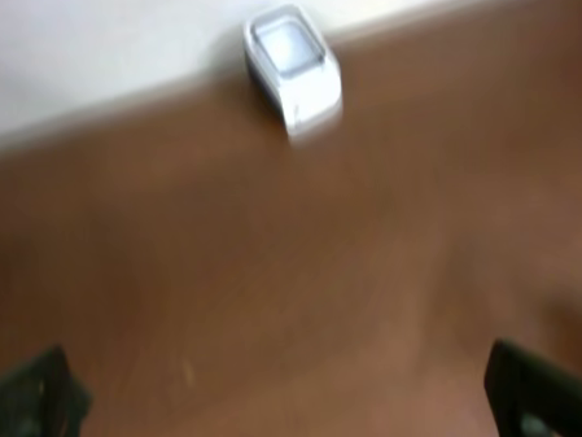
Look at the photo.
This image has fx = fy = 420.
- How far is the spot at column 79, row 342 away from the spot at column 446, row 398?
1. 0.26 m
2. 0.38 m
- 2
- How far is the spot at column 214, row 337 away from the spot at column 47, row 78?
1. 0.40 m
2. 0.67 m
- 1
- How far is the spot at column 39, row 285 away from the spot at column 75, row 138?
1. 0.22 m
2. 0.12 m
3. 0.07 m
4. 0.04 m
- 1
